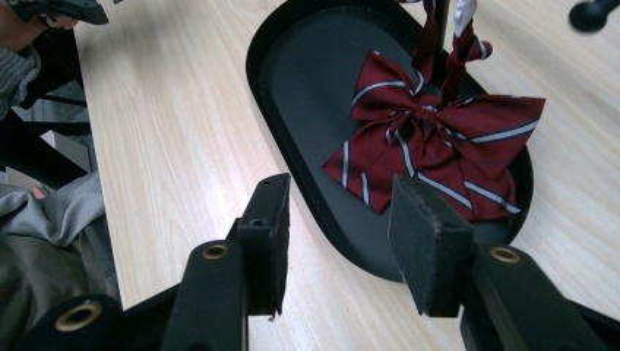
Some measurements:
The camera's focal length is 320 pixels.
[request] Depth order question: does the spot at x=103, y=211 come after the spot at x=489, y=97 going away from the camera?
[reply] yes
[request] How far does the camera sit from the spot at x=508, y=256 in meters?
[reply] 0.066 m
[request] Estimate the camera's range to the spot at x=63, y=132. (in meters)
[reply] 1.224 m
